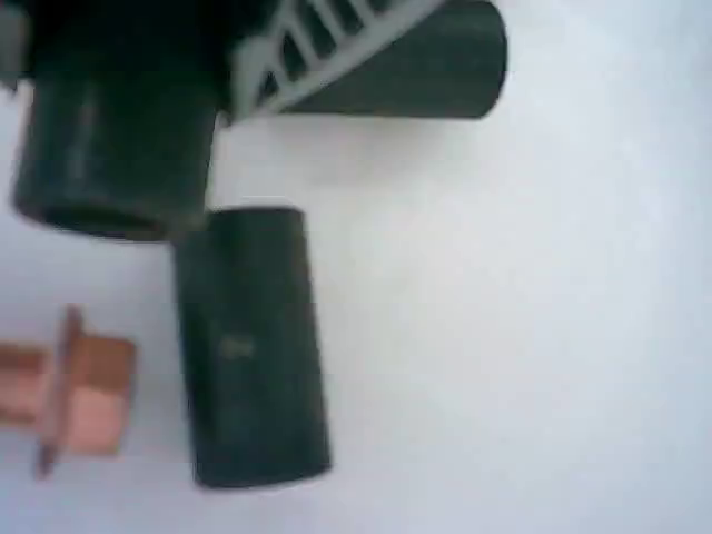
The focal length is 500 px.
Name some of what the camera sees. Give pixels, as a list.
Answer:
- spare sleeve [250,346]
- black sleeve [112,134]
- loose bolt [78,384]

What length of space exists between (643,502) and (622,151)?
0.381 feet

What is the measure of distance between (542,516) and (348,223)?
12.3cm

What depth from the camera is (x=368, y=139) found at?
181mm

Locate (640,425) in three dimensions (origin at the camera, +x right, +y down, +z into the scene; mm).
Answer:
(96, 55, 167)

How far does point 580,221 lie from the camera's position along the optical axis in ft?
0.550

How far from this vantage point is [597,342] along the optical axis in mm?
169

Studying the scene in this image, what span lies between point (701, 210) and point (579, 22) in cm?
7.2

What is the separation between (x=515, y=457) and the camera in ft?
0.580

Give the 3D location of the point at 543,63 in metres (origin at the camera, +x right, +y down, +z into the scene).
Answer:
(0.064, -0.064, 0.167)

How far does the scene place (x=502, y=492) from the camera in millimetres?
179

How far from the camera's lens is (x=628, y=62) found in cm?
16.2

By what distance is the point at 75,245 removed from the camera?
21.0 centimetres

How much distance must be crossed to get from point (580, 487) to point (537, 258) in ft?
0.261

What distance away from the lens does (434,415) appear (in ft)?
0.598
